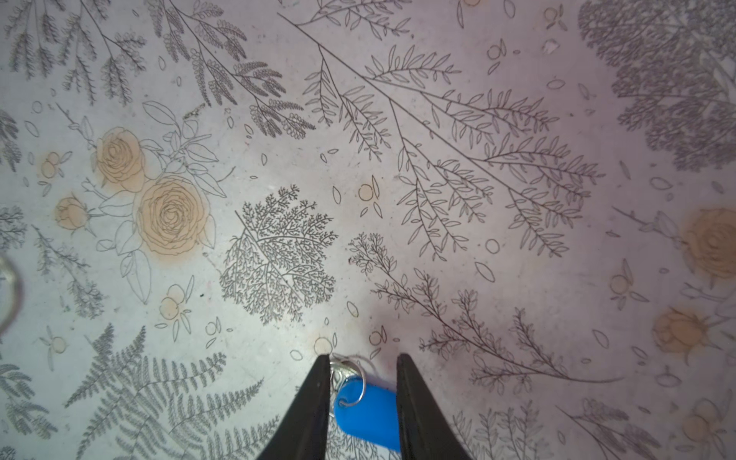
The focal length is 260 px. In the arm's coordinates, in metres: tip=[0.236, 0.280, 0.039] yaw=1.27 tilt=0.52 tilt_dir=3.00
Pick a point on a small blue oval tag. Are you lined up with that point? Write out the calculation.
Small blue oval tag: at (368, 406)
Where the gripper would land: (366, 341)
Error right in the picture: about 0.002 m
Error up in the picture: about -0.026 m
Picture right, in the arm's axes = (cos(yaw), sin(yaw)) = (cos(1.27), sin(1.27)) = (0.296, 0.955)
Picture up, in the arm's axes = (-sin(yaw), cos(yaw)) = (-0.955, 0.296)
Move = error right * picture right + error up * picture up = 0.002 * (0.296, 0.955) + (-0.026) * (-0.955, 0.296) = (0.025, -0.006) m
New position = tip + move = (0.236, 0.280) + (0.025, -0.006) = (0.261, 0.274) m
Distance to move = sqrt(0.025^2 + (-0.006)^2) = 0.026 m
Lined up (within 0.02 m)? 0.026 >= 0.02, so no
